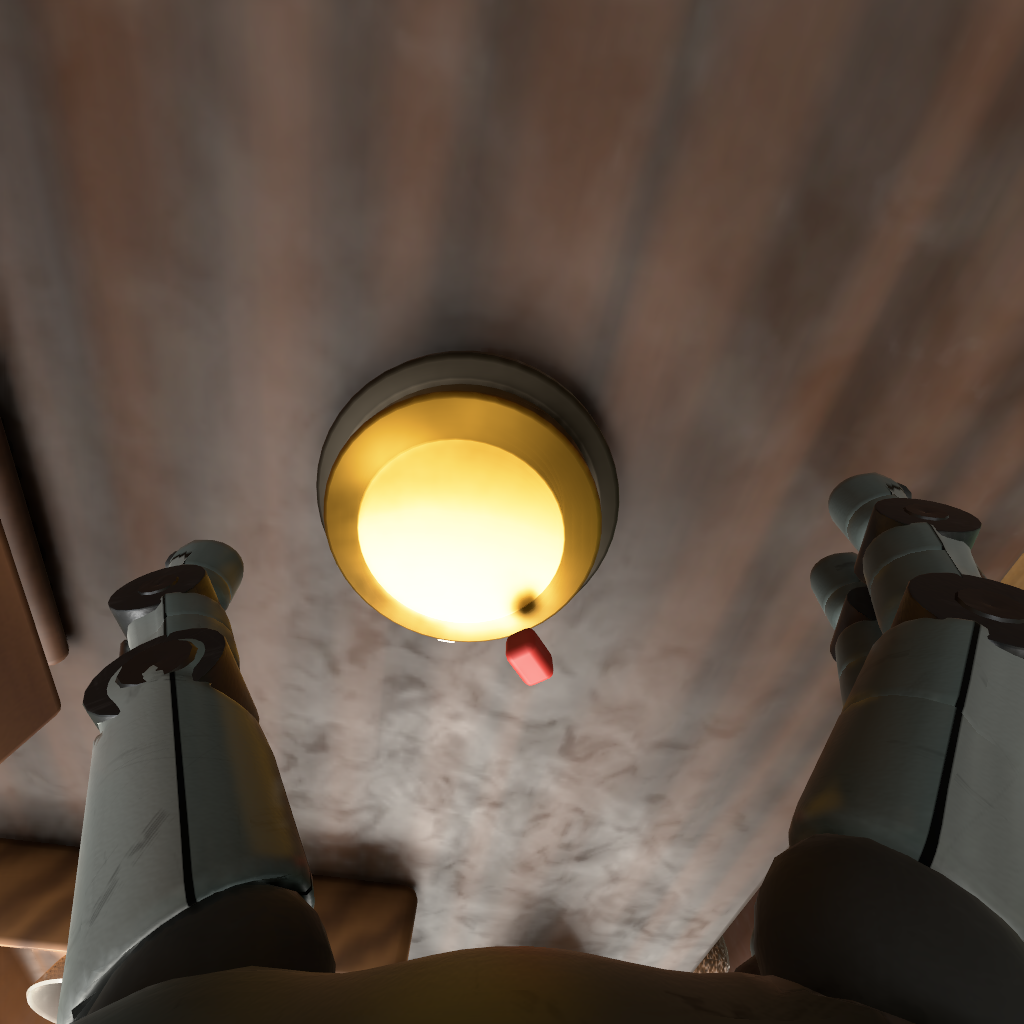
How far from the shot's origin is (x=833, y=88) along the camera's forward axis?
0.127m

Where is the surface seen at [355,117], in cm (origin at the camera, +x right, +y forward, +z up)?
(-4.7, 13.1, 12.0)

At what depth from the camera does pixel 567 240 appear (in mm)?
144

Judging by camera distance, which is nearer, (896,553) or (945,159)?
(896,553)

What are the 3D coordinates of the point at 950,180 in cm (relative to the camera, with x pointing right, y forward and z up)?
(13.8, 13.6, 10.4)

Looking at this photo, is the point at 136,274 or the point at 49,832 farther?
the point at 49,832

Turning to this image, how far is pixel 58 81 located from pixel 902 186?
0.852 feet

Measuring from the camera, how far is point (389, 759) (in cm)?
25.1

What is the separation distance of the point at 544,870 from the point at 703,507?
27.9 centimetres

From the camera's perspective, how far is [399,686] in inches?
8.93

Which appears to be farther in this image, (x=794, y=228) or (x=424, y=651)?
(x=424, y=651)

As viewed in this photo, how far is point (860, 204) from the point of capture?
13.9 cm

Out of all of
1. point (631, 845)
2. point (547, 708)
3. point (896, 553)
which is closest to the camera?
point (896, 553)

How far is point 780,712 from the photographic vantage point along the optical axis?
0.232 meters

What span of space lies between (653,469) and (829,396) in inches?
2.72

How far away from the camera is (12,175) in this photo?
0.452 ft

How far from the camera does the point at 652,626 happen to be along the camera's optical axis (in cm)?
20.9

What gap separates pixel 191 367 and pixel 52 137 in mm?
71

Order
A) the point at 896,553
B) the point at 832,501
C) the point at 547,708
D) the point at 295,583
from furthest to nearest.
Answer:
the point at 547,708
the point at 295,583
the point at 832,501
the point at 896,553

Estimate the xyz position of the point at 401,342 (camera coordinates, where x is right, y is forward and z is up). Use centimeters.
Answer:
(-4.0, 15.7, 6.2)

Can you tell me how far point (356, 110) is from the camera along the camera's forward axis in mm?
130

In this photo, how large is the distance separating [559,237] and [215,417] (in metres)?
0.145

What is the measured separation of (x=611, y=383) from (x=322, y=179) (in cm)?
11.6
